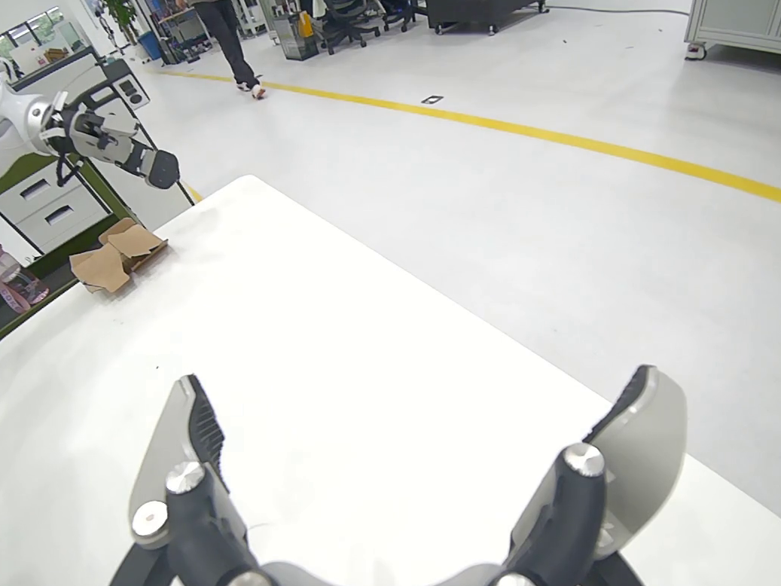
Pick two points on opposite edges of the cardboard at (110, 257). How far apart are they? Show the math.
Physical size ≈ 13.9 cm
Opposite edges: (83, 284), (143, 226)
Apparent size = sqrt((143 - 83)^2 + (284 - 226)^2) = 83 px
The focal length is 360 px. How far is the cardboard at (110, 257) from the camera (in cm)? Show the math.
Depth = focal length * physical size / apparent size = 360 * 13.9 / 83 = 60.3 cm
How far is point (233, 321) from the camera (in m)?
0.48
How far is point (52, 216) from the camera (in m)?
1.31
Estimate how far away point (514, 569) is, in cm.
6.1
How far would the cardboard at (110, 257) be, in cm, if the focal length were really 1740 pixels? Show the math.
Depth = focal length * physical size / apparent size = 1740 * 13.9 / 83 = 291.4 cm
